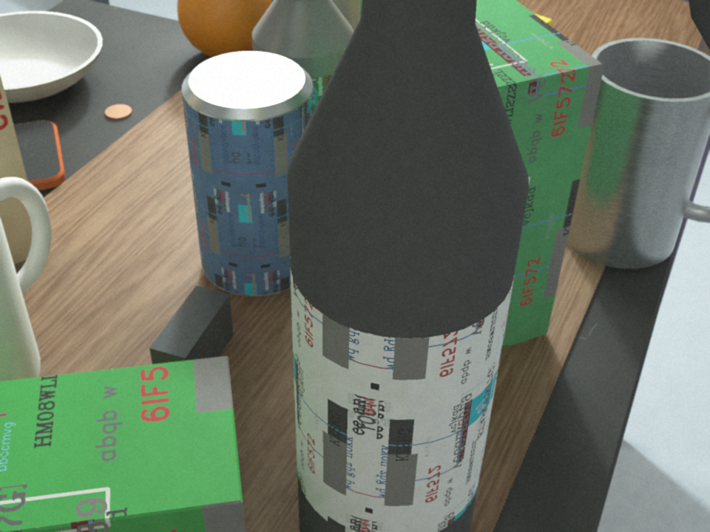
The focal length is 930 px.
In terms of distance to the camera, between the coin at (118, 111) and the can at (245, 165) the larger belongs to the coin.
In terms of distance to the camera, between the block at (196, 329) and the surface at (452, 496) the larger belongs to the block at (196, 329).
In terms of distance to the camera, between the surface at (401, 207) and the surface at (609, 431) the larger belongs to the surface at (609, 431).
In terms of distance to the camera, between the surface at (352, 17) and the surface at (272, 55) the larger belongs to the surface at (352, 17).
The photo places the surface at (209, 98) at a depth of 45.0 cm.
